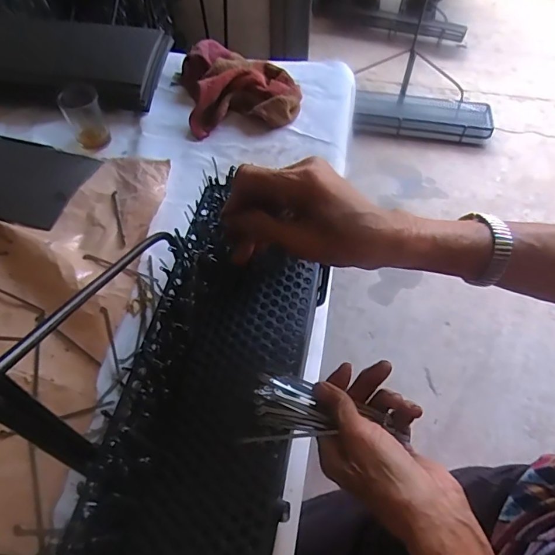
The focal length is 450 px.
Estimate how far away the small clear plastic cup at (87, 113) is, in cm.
65.8
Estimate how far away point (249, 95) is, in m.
0.69
